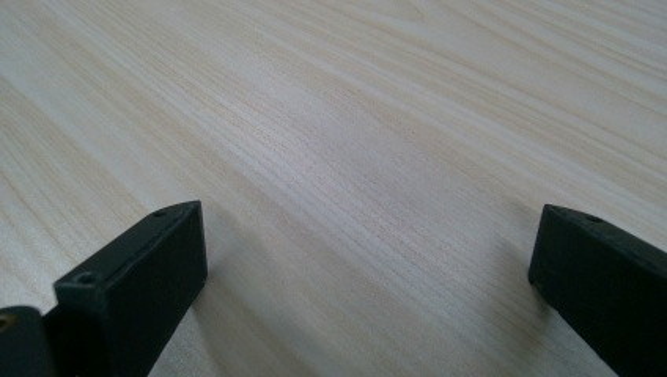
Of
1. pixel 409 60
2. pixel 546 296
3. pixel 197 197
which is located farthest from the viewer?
pixel 409 60

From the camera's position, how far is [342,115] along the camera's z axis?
125 millimetres

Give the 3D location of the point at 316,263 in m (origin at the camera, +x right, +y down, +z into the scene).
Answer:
(-0.005, 0.022, 0.102)

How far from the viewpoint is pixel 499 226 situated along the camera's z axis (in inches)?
4.20

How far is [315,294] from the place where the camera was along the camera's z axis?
98 millimetres

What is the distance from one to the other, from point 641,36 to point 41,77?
24.4 cm

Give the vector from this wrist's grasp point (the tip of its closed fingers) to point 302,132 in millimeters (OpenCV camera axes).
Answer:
(-20, -26, 9)

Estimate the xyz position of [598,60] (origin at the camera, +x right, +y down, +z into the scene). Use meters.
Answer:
(0.108, -0.052, 0.137)

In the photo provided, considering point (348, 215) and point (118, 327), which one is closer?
point (118, 327)

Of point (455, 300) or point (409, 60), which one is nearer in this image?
point (455, 300)

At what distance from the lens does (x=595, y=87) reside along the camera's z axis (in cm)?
13.1

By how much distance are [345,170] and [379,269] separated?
3.5cm

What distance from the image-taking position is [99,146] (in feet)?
0.390

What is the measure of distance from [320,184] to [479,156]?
5.6 centimetres

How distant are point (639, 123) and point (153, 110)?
0.178 meters

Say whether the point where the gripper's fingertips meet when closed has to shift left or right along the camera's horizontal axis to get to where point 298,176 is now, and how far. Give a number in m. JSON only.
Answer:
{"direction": "left", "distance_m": 0.020}

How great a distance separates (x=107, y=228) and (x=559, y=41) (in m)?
0.185

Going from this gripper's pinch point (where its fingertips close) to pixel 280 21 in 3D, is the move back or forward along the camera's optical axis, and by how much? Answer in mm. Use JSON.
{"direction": "forward", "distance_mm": 35}

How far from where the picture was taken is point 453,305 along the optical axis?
9.7 cm

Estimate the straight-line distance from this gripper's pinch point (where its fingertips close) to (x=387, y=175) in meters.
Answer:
0.015

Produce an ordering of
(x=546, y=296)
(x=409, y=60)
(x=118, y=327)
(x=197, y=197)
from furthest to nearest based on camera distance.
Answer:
(x=409, y=60) → (x=197, y=197) → (x=546, y=296) → (x=118, y=327)

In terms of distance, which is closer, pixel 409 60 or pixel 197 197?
pixel 197 197

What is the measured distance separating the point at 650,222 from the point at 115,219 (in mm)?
169

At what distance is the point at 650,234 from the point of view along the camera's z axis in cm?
10.5

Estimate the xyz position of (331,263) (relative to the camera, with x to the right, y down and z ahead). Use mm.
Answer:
(-1, 22, 102)

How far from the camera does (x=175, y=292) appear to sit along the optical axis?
66 millimetres

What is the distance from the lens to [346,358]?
0.297ft
